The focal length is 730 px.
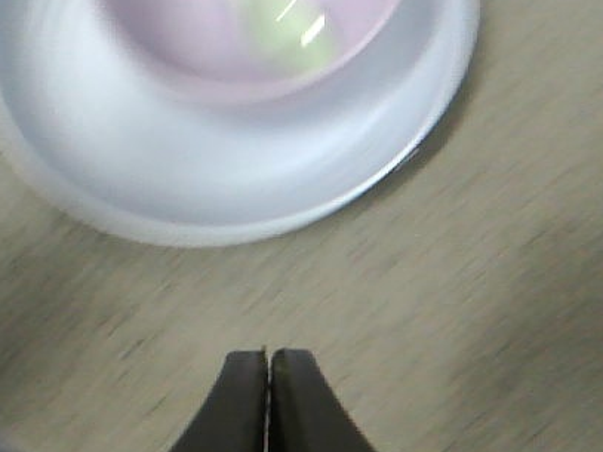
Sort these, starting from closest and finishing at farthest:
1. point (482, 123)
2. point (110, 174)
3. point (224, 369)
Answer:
point (224, 369) → point (110, 174) → point (482, 123)

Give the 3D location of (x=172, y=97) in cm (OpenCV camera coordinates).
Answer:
(-5.9, -6.0, 33.5)

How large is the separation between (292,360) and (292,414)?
0.02 m

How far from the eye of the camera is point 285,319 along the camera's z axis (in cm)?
29.7

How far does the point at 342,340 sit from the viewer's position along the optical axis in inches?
11.52

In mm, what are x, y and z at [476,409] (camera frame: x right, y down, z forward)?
(66, 70, 281)

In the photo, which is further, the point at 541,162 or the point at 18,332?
the point at 541,162

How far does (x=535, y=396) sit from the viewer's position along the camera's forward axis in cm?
28.3

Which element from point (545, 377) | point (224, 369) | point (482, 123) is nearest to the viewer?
point (224, 369)

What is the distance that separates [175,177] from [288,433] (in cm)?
23.6

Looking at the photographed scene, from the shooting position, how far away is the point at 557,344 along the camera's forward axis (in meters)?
0.29

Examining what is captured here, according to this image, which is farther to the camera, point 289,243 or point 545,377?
point 289,243

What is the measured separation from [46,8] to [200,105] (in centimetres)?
9.0

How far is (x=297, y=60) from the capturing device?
338 mm

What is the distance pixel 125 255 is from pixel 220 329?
0.05 meters

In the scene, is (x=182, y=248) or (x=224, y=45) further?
(x=224, y=45)

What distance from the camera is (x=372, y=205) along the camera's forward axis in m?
0.32

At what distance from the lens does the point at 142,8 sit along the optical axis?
0.32 m

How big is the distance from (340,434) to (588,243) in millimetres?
248

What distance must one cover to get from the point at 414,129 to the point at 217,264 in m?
0.10

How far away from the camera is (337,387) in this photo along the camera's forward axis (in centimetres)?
28.5

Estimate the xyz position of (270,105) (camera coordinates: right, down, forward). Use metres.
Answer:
(-0.014, -0.054, 0.329)

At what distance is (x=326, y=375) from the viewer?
0.942 feet
